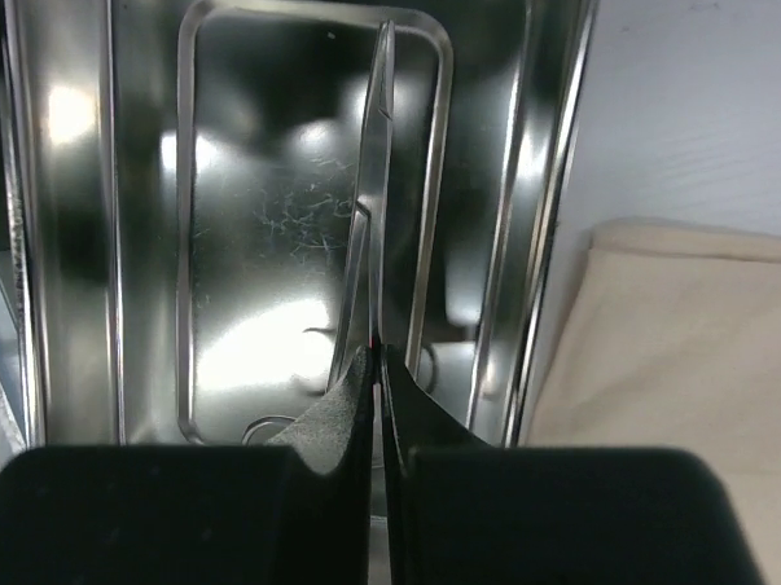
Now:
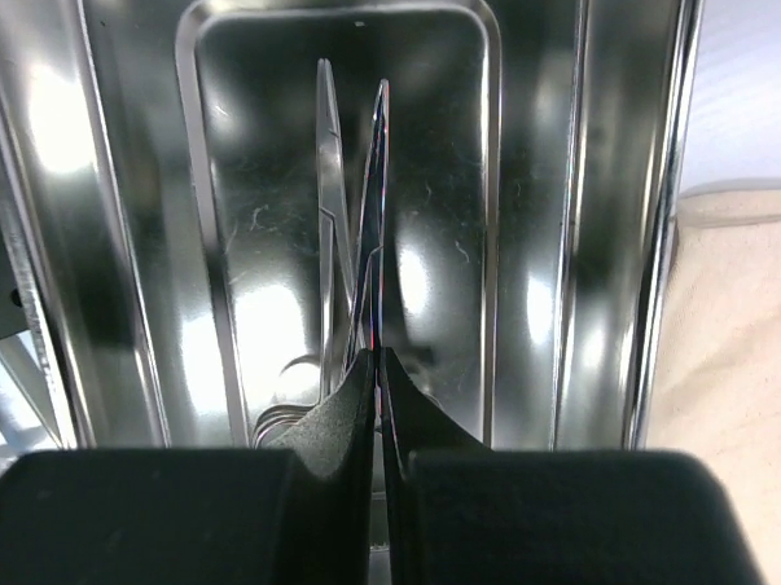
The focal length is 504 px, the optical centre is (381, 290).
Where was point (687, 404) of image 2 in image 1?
[597, 421]
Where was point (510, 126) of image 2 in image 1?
[454, 137]
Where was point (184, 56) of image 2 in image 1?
[185, 40]
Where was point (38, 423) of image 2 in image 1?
[14, 336]
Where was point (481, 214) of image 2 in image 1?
[420, 210]
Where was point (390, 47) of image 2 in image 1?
[357, 55]
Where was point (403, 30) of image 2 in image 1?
[370, 43]
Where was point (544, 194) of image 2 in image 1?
[479, 202]
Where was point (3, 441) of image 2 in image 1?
out of view
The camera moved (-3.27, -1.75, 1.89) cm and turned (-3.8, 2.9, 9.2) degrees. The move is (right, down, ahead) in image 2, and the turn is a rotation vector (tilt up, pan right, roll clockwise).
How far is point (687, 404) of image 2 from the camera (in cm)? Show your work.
In image 1: (597, 421)
Lens distortion: small
Without the rotation = (597, 421) rotated by (3.8, -2.9, -9.2) degrees = (580, 351)
Parallax in x = 580 - 687 = -107 px
Pixels from centre = 580 - 381 = 199 px
Depth = (focal length * move right - pixels from centre * move ahead) / parallax = (504 * (-3.27) - 199 * 1.89) / (-107) = (-1648.08 - 376.11) / (-107) = -2024.19 / (-107) = 18.9 cm
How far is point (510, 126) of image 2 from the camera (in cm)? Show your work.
In image 1: (454, 137)
Lens distortion: small
Without the rotation = (454, 137) rotated by (3.8, -2.9, -9.2) degrees = (401, 93)
Parallax in x = 401 - 510 = -109 px
Pixels from centre = 401 - 381 = 20 px
Depth = (focal length * move right - pixels from centre * move ahead) / parallax = (504 * (-3.27) - 20 * 1.89) / (-109) = (-1648.08 - 37.8) / (-109) = -1685.88 / (-109) = 15.5 cm
